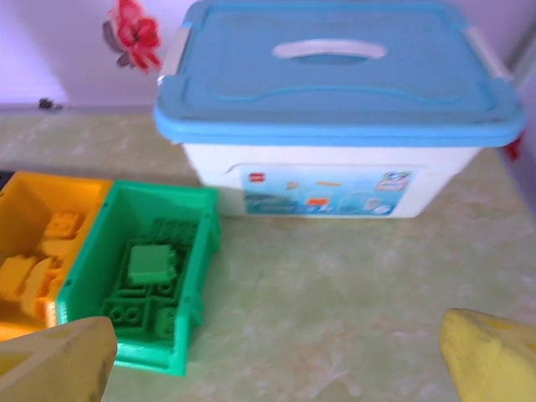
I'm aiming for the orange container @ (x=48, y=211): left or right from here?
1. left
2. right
1
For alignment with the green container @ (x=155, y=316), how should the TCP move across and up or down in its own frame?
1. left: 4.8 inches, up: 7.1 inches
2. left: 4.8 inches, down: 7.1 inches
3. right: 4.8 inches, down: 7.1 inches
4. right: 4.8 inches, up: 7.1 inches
2
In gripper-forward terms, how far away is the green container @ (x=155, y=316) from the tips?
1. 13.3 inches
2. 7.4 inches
2
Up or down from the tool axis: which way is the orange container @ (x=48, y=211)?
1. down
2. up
1
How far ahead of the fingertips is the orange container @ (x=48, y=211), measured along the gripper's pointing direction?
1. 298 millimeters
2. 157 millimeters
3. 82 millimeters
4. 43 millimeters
1
